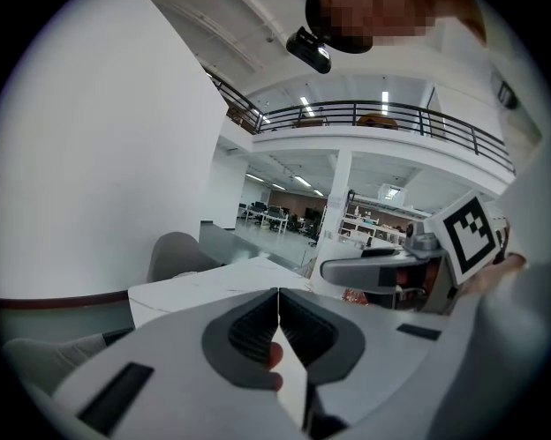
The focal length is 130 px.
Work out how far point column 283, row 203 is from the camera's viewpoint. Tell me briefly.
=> About 5.49 metres from the camera.
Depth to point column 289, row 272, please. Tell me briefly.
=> It's roughly 0.82 metres from the lens.
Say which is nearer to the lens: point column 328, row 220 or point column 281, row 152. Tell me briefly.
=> Point column 328, row 220 is nearer.
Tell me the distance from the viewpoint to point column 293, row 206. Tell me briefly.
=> That's 5.38 metres.
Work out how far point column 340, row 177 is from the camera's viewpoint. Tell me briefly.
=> It's roughly 2.16 metres from the lens.
